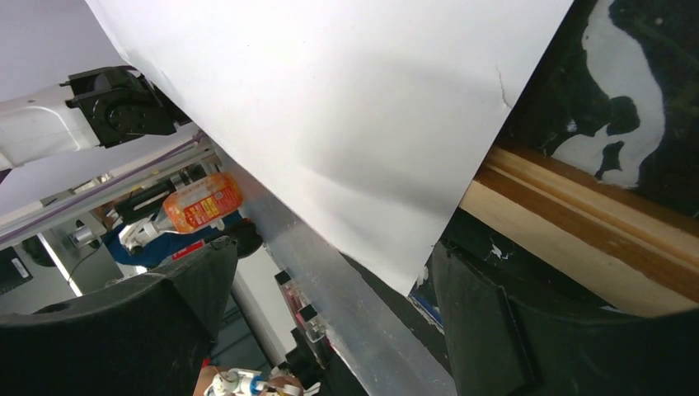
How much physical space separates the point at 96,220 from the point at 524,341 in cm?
103.7

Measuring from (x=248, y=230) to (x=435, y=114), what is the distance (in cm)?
78.1

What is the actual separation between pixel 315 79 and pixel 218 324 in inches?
3.95

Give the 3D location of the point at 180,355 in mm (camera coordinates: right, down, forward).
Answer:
(-47, 43, 98)

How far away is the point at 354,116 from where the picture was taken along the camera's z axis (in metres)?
0.137

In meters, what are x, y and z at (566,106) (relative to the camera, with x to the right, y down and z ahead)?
(0.059, -0.026, 0.096)

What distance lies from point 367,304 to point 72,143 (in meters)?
0.355

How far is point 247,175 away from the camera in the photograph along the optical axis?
0.589m

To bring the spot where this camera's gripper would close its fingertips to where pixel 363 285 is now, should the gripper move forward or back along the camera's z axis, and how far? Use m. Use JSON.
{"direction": "forward", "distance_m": 0.185}

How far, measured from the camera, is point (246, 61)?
182mm

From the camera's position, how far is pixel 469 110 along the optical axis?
0.104 m

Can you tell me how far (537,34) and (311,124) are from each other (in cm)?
9.8

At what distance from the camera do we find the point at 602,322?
5.0 centimetres

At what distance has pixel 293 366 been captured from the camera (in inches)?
36.37

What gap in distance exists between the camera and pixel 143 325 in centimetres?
8.0

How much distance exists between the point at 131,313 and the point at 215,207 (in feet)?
2.297

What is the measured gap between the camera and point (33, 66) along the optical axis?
57.4 centimetres

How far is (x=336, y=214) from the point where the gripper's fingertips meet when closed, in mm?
46

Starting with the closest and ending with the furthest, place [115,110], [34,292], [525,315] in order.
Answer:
[525,315] < [115,110] < [34,292]

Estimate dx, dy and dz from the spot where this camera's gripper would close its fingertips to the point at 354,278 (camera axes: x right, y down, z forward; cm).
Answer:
(1.2, 5.7, 20.0)

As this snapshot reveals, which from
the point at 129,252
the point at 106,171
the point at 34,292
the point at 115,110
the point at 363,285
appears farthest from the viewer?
the point at 129,252

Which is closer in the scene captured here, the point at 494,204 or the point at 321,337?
the point at 494,204

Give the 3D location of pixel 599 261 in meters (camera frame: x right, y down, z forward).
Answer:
(0.063, 0.015, 0.089)

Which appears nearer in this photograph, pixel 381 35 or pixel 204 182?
pixel 381 35

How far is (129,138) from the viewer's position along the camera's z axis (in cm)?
40.6

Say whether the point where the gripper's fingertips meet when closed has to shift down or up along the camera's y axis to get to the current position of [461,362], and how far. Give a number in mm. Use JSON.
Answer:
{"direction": "down", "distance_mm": 32}

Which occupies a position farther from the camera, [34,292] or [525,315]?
[34,292]
